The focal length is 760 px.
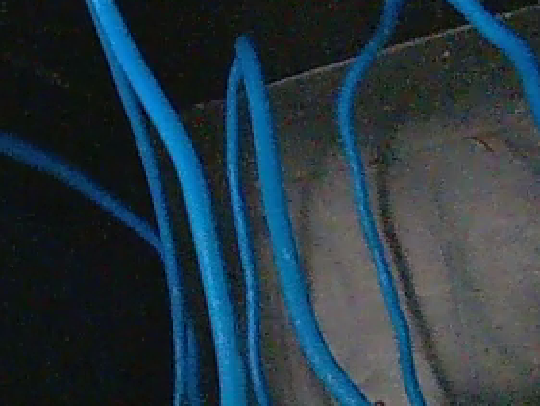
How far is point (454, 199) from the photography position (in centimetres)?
16.5

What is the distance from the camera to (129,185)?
181 millimetres

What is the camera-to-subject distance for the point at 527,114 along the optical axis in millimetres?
162

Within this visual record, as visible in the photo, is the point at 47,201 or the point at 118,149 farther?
the point at 118,149

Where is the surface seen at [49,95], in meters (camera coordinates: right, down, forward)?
(-0.046, -0.022, 0.157)

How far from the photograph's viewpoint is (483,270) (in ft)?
0.528

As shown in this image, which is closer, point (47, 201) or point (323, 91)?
point (47, 201)

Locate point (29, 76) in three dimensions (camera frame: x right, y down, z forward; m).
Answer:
(-0.049, -0.026, 0.152)

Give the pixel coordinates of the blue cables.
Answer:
(212, 283)

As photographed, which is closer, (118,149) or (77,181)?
(77,181)

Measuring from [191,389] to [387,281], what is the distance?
0.052 m

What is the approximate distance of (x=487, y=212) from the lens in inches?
6.39

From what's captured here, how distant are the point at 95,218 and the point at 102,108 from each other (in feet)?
0.086

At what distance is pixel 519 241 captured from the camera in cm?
15.9

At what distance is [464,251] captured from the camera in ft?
0.534

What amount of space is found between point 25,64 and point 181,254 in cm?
6.0

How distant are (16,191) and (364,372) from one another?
0.084m

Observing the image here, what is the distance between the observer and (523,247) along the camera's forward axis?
0.158 m
